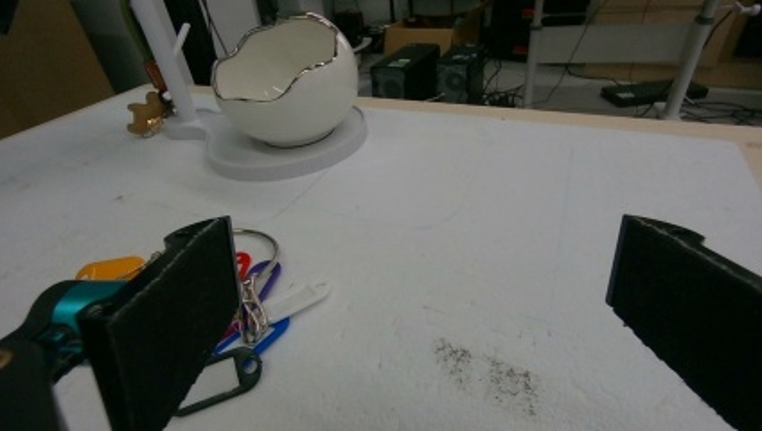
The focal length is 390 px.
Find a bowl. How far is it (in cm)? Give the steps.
Pixel: (284, 108)
Opposite edges: (238, 127), (343, 34)
Apparent size = sqrt((343 - 238)**2 + (127 - 34)**2) = 140 px
Actual size ~ 12.4 cm
Depth = focal length * actual size / apparent size = 390 * 12.4 / 140 = 34.5 cm
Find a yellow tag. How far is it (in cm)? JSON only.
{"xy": [119, 268], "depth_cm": 25.7}
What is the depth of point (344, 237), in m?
0.278
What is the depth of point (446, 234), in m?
0.269
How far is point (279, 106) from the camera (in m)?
0.321
